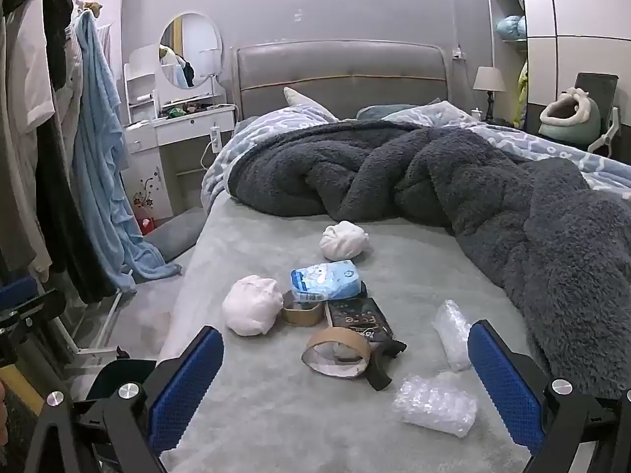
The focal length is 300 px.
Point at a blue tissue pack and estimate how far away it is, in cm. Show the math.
Location: (320, 282)
Edges: (291, 285), (359, 278)
Apparent size = sqrt((359 - 291)^2 + (285 - 278)^2) = 68 px
True size: about 7.7 cm
Distance = focal length * true size / apparent size = 300 * 7.7 / 68 = 34.0 cm
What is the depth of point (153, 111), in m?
1.573
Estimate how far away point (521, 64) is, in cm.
214.8
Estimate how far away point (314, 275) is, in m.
0.351
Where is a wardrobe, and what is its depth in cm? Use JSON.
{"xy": [563, 42], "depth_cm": 142.4}
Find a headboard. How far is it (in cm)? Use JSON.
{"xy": [350, 75], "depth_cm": 179.1}
